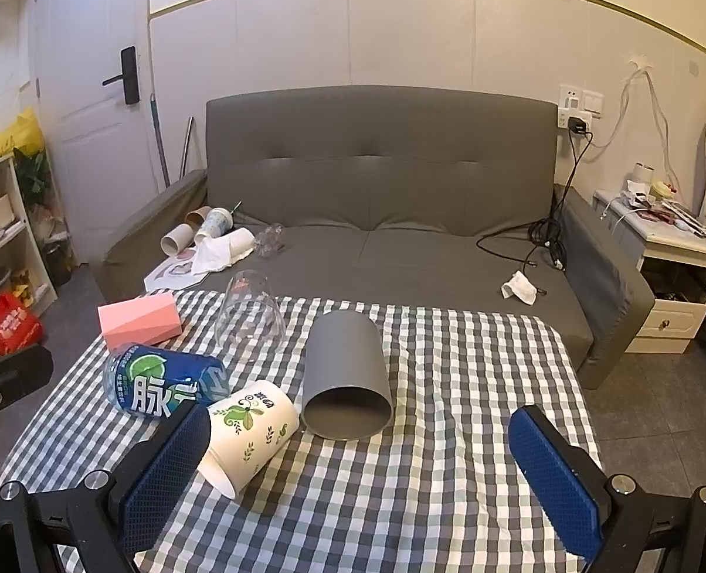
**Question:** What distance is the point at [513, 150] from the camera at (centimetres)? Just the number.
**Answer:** 95.5

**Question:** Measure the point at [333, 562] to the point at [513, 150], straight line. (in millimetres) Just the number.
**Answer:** 1087

